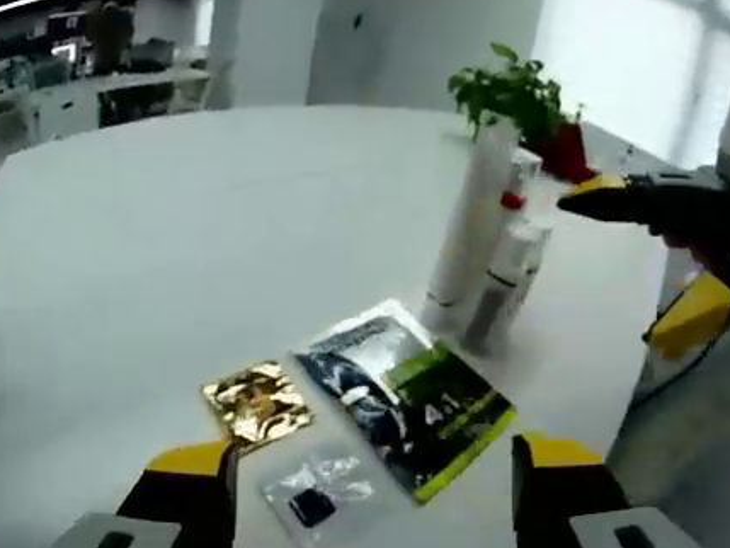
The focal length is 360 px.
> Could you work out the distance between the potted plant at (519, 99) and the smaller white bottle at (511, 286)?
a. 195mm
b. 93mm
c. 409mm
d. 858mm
d.
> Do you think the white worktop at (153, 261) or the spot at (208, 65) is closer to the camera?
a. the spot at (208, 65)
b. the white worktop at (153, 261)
b.
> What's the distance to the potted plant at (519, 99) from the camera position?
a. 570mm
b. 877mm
b.
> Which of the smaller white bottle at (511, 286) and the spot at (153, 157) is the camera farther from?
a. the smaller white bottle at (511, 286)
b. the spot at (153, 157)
b.
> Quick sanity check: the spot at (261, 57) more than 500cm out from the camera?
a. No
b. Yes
a.
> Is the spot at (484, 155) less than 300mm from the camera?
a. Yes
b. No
a.
